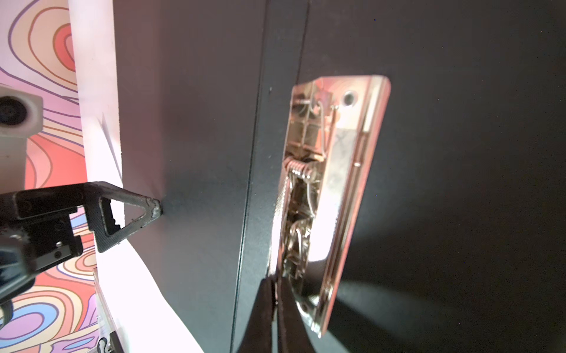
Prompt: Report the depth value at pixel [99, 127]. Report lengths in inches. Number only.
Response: 12.8

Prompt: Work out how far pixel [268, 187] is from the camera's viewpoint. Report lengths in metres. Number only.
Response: 0.096

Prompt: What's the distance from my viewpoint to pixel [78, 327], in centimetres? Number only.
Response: 58.9

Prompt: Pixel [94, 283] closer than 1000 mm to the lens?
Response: Yes.

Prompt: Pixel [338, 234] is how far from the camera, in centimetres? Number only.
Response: 7.7

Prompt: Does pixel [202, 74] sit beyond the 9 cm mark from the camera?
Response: Yes.

